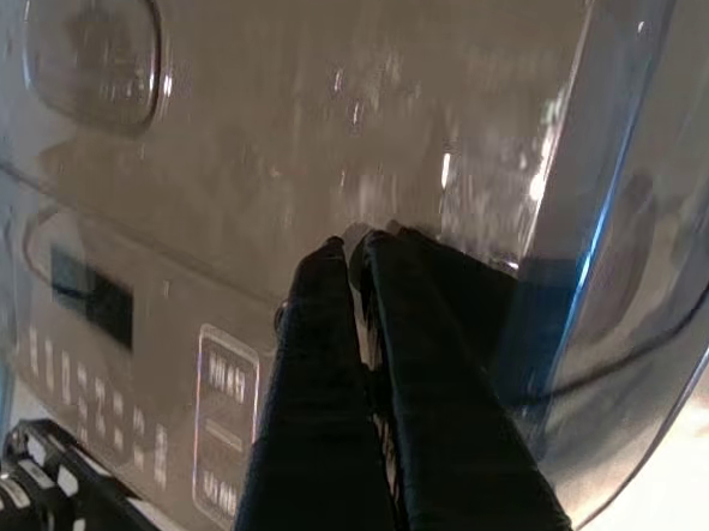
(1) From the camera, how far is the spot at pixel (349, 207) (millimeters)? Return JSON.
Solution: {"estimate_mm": 135}
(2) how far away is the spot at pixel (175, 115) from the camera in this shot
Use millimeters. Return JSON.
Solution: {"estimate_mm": 165}
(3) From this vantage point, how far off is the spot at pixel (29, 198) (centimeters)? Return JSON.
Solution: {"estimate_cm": 21.5}
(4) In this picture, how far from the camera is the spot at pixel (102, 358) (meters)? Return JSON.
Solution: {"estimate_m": 0.204}
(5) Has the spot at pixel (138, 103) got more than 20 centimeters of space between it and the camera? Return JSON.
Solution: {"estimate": false}
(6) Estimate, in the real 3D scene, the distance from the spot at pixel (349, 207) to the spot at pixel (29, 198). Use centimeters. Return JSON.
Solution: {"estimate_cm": 12.1}
